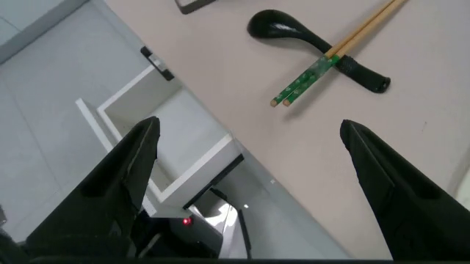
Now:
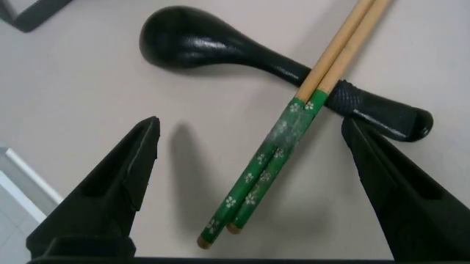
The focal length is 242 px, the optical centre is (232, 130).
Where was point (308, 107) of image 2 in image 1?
[329, 60]
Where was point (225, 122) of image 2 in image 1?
[283, 70]
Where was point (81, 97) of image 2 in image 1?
[208, 48]
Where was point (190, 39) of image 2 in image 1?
[276, 23]
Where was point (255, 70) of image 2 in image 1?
[304, 47]
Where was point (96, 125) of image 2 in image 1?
[214, 61]
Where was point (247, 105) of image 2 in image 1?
[297, 63]
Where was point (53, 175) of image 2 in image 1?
[188, 81]
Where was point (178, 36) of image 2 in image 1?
[270, 21]
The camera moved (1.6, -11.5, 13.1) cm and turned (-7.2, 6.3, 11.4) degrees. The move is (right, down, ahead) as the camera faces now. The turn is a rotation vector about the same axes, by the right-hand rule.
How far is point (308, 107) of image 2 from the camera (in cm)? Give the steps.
In image 1: (329, 60)
Lens distortion: small
Without the rotation = (329, 60) rotated by (7.2, -6.3, -11.4) degrees = (285, 13)
Disparity in y = 13 - 107 = -94 px
Pixels from centre = 13 - 130 = -117 px
Depth = (focal length * move down - pixels from centre * move ahead) / disparity = (242 * (-11.5) - (-117) * 13.1) / (-94) = (-2783 - (-1532.7)) / (-94) = -1250.3 / (-94) = 13.3 cm
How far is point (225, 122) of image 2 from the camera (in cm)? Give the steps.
In image 1: (283, 70)
Lens distortion: small
Without the rotation = (283, 70) rotated by (7.2, -6.3, -11.4) degrees = (241, 31)
Disparity in y = 31 - 122 = -91 px
Pixels from centre = 31 - 130 = -99 px
Depth = (focal length * move down - pixels from centre * move ahead) / disparity = (242 * (-11.5) - (-99) * 13.1) / (-91) = (-2783 - (-1296.9)) / (-91) = -1486.1 / (-91) = 16.3 cm
